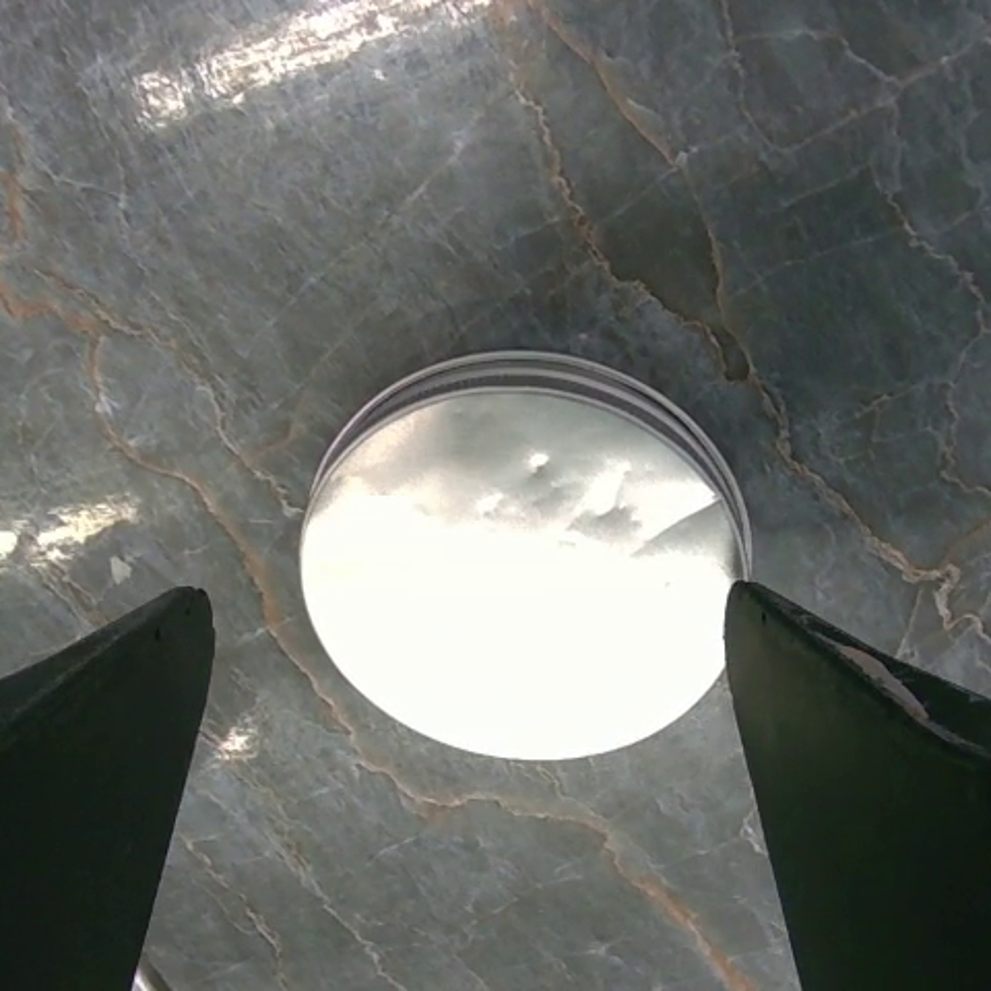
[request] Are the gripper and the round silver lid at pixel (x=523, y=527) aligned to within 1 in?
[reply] Yes.
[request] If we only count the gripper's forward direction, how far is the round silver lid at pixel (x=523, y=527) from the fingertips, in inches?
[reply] The round silver lid at pixel (x=523, y=527): 0.4 in.
